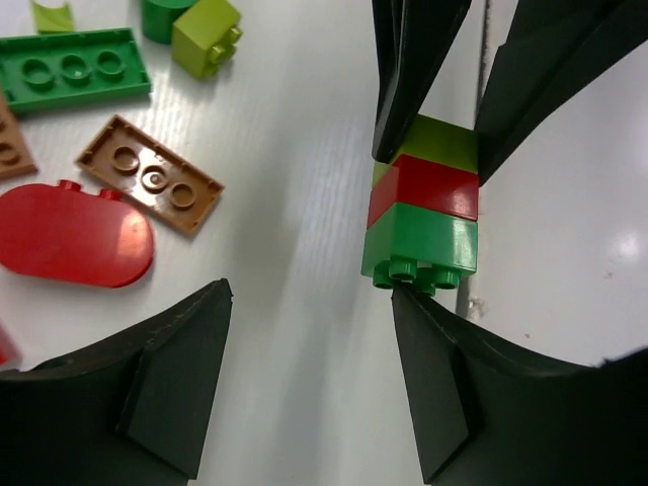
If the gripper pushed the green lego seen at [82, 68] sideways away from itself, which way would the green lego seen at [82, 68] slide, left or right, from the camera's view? left
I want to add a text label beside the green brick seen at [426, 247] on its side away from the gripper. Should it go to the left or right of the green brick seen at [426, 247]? right
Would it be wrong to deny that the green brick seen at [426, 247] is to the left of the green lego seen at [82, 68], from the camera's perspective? no
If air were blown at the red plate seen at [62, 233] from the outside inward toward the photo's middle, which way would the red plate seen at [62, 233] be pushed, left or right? right
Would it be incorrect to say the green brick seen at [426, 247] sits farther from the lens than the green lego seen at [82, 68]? yes
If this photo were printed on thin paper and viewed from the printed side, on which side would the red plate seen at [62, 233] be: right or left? left
